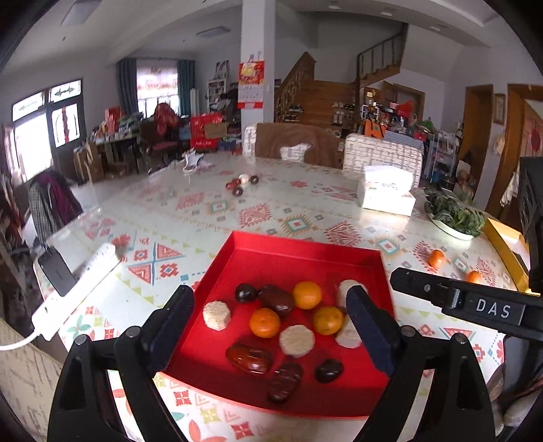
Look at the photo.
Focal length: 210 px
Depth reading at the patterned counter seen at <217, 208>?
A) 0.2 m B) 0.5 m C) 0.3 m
B

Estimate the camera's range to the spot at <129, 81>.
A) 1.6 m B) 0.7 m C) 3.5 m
C

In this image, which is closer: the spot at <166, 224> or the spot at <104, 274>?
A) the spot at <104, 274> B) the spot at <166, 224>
A

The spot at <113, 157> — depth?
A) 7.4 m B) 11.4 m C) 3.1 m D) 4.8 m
C

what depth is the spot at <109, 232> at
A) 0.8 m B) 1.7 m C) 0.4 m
C

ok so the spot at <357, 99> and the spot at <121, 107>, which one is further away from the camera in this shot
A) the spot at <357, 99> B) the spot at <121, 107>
B

